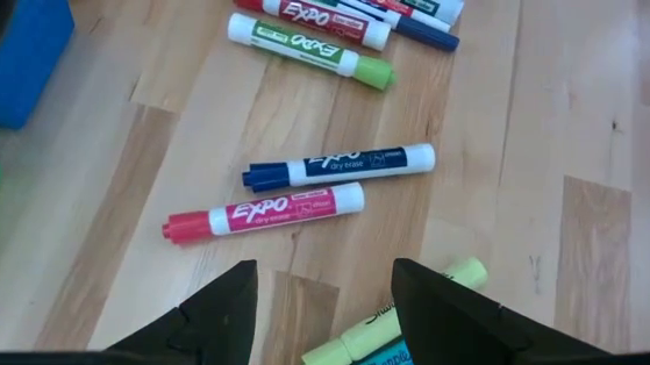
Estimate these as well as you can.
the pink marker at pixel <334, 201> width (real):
1.6 cm.
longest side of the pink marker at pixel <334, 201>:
12.0 cm.
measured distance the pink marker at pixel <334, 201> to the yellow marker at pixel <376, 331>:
7.7 cm.
